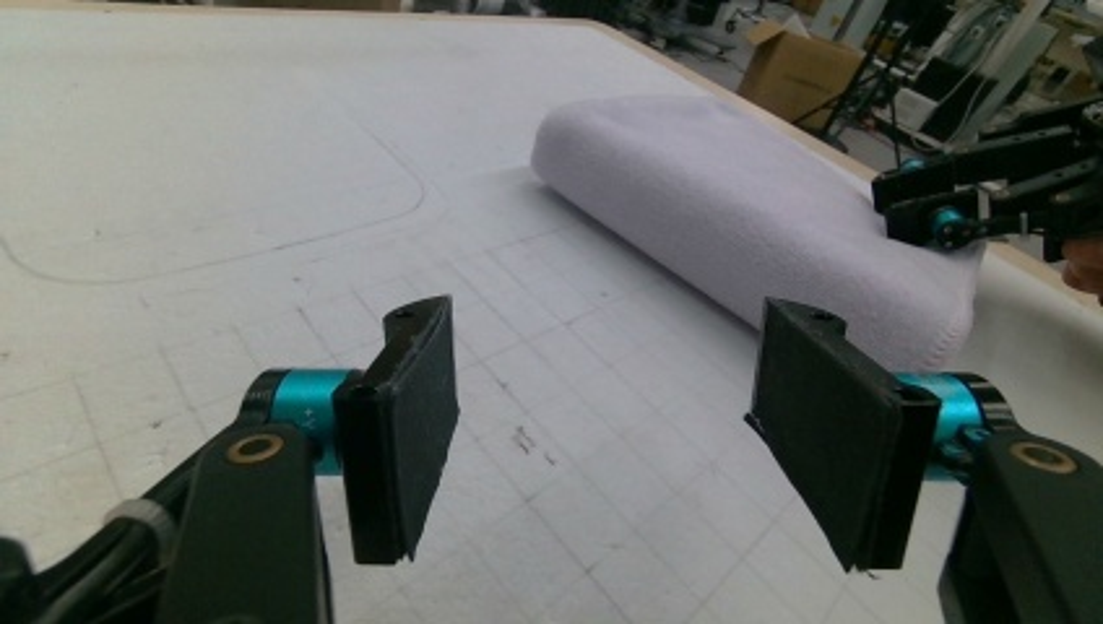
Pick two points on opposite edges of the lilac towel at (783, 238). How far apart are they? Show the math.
Physical size ≈ 18.5 cm
Edge pixels: (556, 110), (963, 340)
Size in pixels = √((963 - 556)² + (340 - 110)²) = 467 px
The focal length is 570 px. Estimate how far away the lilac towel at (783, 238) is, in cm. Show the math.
Distance = focal length × physical size / size in pixels = 570 × 18.5 / 467 = 22.6 cm
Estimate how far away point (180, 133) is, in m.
0.239
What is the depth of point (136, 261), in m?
0.181
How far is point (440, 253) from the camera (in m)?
0.223
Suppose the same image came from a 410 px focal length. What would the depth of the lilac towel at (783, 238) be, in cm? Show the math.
Distance = focal length × physical size / size in pixels = 410 × 18.5 / 467 = 16.2 cm
